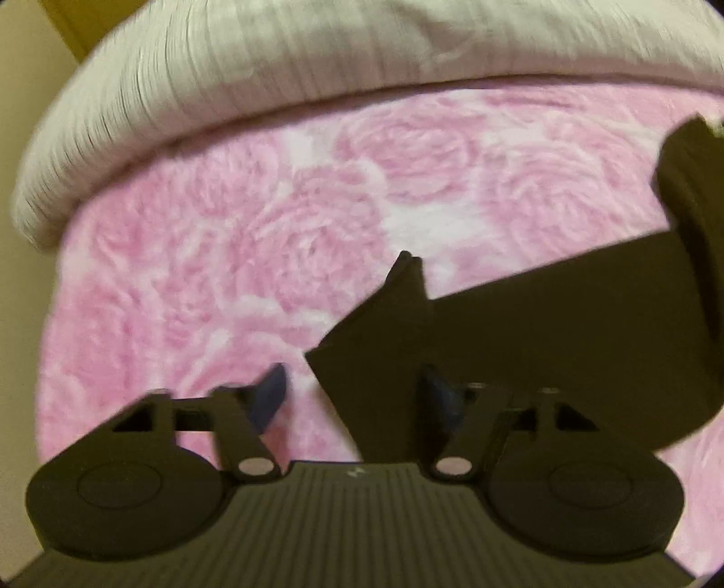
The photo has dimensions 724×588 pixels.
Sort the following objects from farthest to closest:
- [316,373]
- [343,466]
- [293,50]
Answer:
[293,50] → [316,373] → [343,466]

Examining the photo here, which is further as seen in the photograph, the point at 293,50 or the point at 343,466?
the point at 293,50

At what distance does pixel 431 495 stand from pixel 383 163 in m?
0.234

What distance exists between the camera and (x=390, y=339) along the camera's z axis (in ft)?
0.576

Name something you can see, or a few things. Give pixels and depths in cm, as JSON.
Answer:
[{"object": "sleeve cuff", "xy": [375, 344], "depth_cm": 17.5}]

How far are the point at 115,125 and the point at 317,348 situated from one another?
0.289 metres

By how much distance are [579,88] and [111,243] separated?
512 mm

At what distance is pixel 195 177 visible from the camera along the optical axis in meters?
0.256

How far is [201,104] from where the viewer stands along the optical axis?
237mm

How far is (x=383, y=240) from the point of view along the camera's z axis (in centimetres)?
21.3

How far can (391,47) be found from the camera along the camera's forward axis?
0.235 metres

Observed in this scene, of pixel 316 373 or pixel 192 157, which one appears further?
pixel 192 157

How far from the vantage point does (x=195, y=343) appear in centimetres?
19.7

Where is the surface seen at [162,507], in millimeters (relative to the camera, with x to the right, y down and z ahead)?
(-37, 38, 44)

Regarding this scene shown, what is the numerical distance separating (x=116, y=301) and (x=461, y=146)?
304 millimetres

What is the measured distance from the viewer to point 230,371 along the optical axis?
18.8cm

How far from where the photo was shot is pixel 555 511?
4.3cm

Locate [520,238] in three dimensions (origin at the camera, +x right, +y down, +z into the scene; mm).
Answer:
(105, -40, 202)
